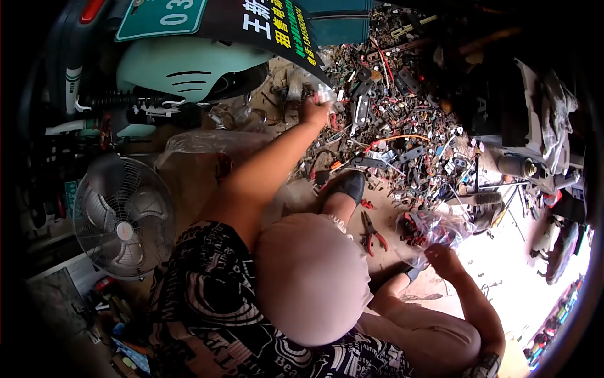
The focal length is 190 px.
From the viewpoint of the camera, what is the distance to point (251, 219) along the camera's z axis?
240 mm

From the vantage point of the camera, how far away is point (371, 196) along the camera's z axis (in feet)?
1.773

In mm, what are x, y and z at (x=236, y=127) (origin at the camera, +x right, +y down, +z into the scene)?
(-211, -167, 561)

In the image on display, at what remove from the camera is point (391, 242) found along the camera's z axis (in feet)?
1.760

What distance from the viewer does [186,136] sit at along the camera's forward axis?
0.305 metres

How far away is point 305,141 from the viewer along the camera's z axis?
0.378 m

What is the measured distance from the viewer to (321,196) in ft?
1.837

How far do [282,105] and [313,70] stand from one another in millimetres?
323

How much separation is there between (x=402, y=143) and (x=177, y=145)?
20.82 inches

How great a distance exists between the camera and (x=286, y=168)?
0.345 m

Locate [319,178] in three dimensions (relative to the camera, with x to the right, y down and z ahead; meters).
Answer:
(0.044, -0.008, 0.562)

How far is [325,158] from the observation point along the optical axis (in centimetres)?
55.8

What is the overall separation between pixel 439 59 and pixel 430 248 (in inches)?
21.09

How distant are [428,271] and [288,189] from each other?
0.564 m

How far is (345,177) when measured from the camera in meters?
0.529

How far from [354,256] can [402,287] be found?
0.513 m

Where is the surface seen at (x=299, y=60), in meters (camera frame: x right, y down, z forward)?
(-0.006, -0.163, 0.225)
